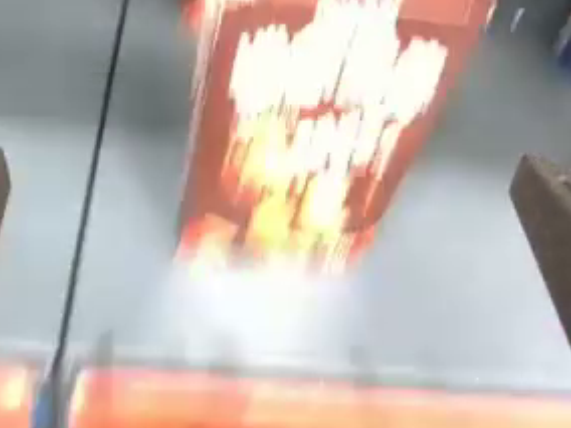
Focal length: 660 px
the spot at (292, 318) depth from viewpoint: 30.1 centimetres
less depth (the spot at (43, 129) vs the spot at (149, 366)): the spot at (149, 366)
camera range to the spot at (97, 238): 30.5 centimetres
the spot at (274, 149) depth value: 26.6 centimetres
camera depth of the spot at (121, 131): 34.9 centimetres
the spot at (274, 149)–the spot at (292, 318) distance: 8.1 centimetres
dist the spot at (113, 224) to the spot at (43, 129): 7.3 centimetres
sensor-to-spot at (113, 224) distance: 31.2 centimetres
